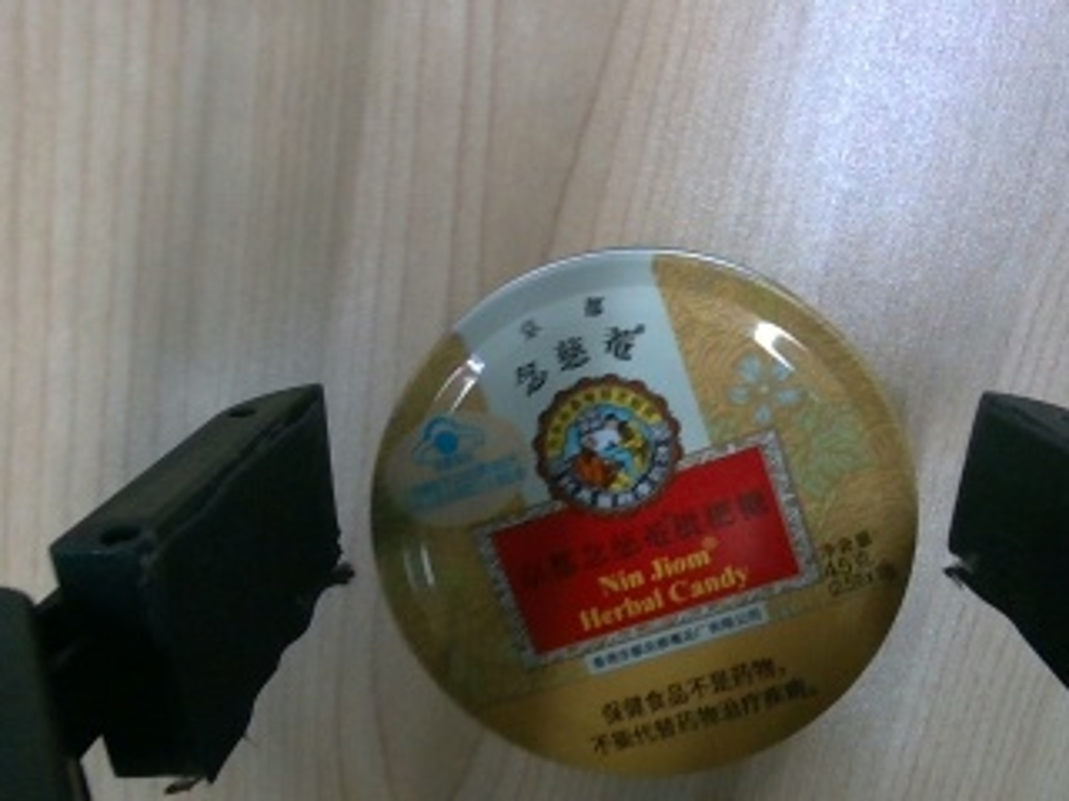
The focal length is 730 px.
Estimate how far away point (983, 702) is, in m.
0.117
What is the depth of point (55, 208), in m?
0.112
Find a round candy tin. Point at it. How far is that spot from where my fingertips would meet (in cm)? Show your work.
Where the fingertips would meet: pixel (643, 442), depth ≈ 11.2 cm
Round candy tin: pixel (643, 502), depth ≈ 9.0 cm
Ahead = object depth - fingertip depth = 9.0 - 11.2 = -2.2 cm
Right of the fingertips ≈ -0.2 cm
Down from the fingertips ≈ 0.6 cm
Distance = sqrt(ahead^2 + right^2 + down^2) = sqrt((-2.2)^2 + (-0.2)^2 + 0.6^2) = 2.3 cm
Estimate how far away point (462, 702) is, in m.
0.097
